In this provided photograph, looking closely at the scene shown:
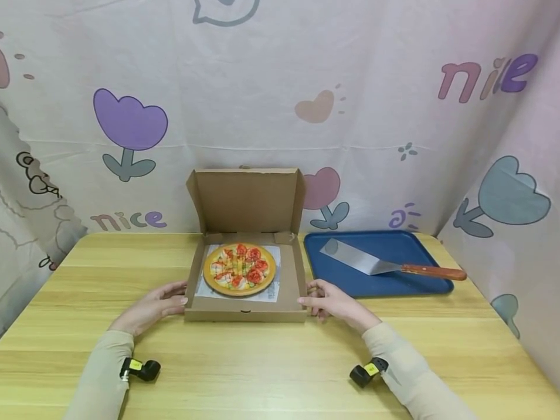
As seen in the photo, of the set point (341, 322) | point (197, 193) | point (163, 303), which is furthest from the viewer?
point (197, 193)

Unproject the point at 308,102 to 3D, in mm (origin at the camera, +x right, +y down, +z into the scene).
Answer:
(54, -233, 537)

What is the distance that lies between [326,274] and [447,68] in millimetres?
516

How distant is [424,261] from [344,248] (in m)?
0.202

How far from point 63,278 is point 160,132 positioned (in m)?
0.444

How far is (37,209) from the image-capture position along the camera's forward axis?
60.3 cm

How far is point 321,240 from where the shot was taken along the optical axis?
0.767 m

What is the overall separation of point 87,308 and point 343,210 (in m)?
0.657

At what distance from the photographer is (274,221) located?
739 millimetres

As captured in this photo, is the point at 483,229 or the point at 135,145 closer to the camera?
the point at 135,145

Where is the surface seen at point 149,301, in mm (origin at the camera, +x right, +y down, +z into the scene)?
(-250, 195, 501)

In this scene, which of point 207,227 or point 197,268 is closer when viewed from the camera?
point 197,268

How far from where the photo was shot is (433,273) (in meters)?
0.604

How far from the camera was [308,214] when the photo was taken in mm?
746

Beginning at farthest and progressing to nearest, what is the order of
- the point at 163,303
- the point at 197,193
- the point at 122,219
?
the point at 122,219 → the point at 197,193 → the point at 163,303

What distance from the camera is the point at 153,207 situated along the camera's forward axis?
681 mm

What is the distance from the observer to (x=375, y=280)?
2.201 feet

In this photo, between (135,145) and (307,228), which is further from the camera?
(307,228)

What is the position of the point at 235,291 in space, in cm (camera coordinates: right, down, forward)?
(-9.9, 20.0, 59.7)

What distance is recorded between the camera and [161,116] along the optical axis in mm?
521

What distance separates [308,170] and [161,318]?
0.475 meters

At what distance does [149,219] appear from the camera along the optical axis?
2.335ft

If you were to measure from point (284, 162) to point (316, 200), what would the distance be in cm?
15.9
